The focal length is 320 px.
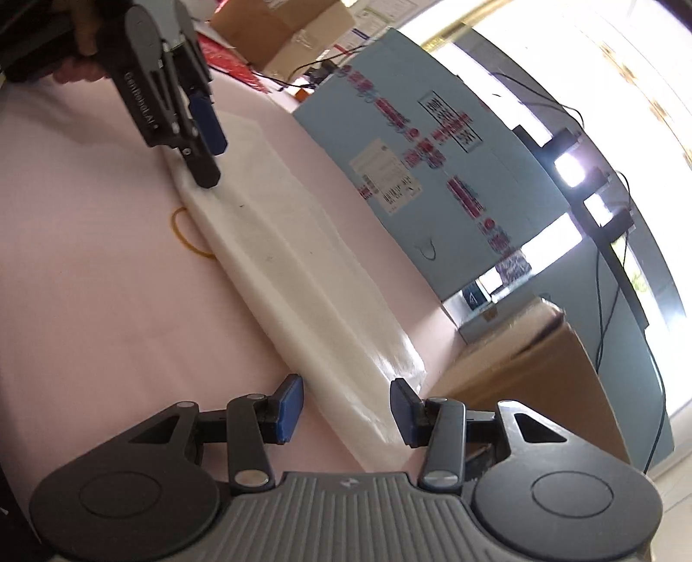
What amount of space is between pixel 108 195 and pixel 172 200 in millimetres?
46

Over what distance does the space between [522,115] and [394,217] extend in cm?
284.9

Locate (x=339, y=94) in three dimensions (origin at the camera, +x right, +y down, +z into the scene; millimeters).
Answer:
(-14, -407, 525)

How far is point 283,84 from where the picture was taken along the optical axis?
70.5 cm

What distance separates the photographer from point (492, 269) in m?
0.484

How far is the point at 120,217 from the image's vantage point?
138 mm

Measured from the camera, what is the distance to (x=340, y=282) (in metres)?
0.282

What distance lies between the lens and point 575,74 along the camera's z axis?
2.048 m

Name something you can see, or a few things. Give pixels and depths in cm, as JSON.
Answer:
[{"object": "bag", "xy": [303, 268], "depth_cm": 23.4}]

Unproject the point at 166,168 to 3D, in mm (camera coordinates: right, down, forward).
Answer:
(-128, -98, 188)

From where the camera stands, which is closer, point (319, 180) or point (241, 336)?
point (241, 336)

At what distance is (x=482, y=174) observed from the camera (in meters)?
0.460

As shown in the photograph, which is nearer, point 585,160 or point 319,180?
point 319,180

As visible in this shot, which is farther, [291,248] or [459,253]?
[459,253]

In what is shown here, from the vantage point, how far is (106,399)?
91 millimetres

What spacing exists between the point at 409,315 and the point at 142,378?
0.314 meters

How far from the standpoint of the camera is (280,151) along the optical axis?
382 mm

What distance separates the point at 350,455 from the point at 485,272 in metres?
0.416
